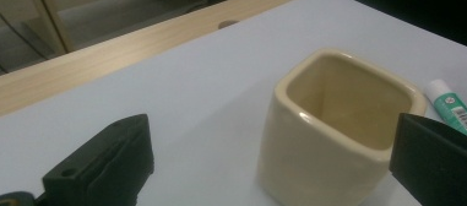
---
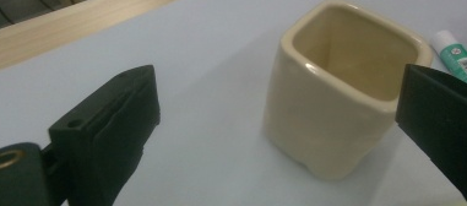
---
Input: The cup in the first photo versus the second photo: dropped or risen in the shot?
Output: Dropped
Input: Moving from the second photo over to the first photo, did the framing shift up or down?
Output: Up
